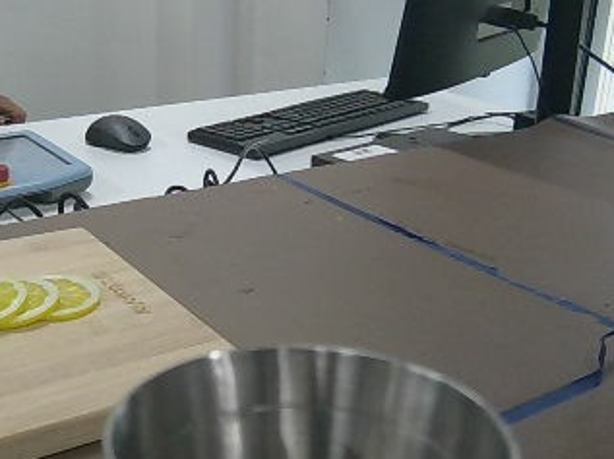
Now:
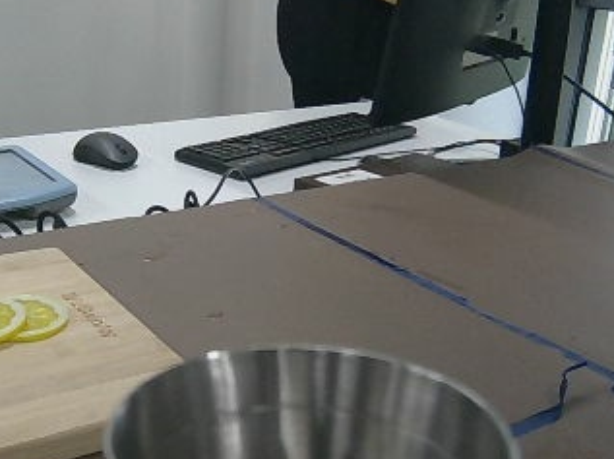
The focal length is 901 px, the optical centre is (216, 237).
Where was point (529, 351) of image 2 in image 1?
[564, 319]
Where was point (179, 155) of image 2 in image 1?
[192, 136]
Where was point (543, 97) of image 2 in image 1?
[558, 67]
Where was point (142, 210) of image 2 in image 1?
[161, 190]
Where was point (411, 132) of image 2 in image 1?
[423, 107]
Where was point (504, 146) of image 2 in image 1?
[518, 118]
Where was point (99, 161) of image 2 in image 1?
[112, 144]
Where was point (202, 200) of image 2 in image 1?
[221, 179]
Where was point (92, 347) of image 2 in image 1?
[126, 324]
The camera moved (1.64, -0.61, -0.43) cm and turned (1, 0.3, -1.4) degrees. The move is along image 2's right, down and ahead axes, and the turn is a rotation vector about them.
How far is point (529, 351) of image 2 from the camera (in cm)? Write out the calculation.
Match in image 1: (564, 319)
Lens distortion: small
Without the rotation = (564, 319) rotated by (-1, -0.3, 1.4) degrees = (557, 343)
Parallax in x = 557 - 529 = 28 px
Pixels from centre = 557 - 216 = 341 px
Depth = (focal length × move right - pixels from centre × move ahead) / parallax = (901 × 1.64 - 341 × (-0.43)) / 28 = (1477.64 - (-146.63)) / 28 = 1624.27 / 28 = 58.0 cm
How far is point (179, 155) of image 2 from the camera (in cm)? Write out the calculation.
Match in image 1: (192, 136)
Lens distortion: small
Without the rotation = (192, 136) rotated by (-1, -0.3, 1.4) degrees = (190, 151)
Parallax in x = 190 - 179 = 11 px
Pixels from centre = 190 - 216 = -26 px
Depth = (focal length × move right - pixels from centre × move ahead) / parallax = (901 × 1.64 - (-26) × (-0.43)) / 11 = (1477.64 - 11.18) / 11 = 1466.46 / 11 = 133.3 cm
